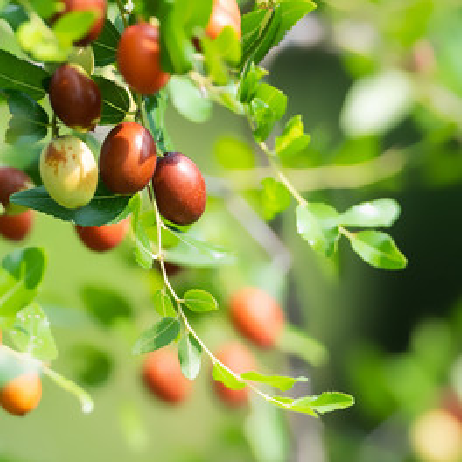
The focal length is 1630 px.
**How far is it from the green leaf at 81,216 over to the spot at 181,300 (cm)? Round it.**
~5 cm

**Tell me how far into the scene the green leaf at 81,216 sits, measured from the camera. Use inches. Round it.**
~22 in

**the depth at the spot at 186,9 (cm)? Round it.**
~50 cm

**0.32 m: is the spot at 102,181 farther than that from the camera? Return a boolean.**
True

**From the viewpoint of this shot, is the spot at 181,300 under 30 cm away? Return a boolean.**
False

